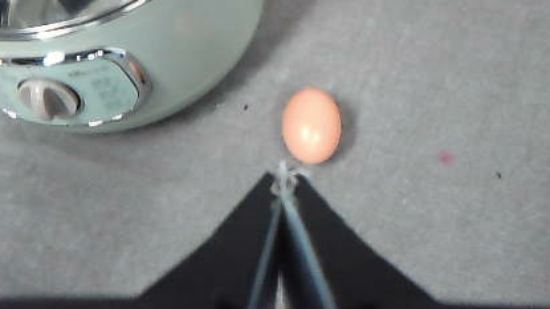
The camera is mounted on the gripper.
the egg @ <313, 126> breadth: 43 mm
